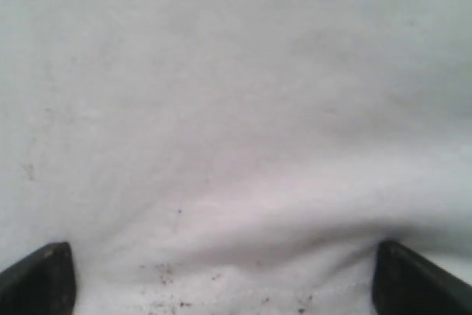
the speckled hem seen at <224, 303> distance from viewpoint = 11.8 cm
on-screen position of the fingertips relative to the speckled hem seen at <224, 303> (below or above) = above
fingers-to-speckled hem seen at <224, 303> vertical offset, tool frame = down 0.9 cm
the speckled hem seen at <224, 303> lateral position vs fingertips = left 0.1 cm
